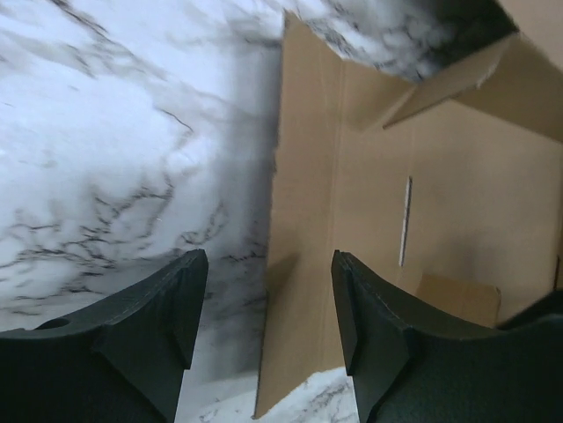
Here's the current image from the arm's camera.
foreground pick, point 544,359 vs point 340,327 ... Point 544,359.
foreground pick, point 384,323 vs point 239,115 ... Point 384,323.
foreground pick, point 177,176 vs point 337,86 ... Point 177,176.
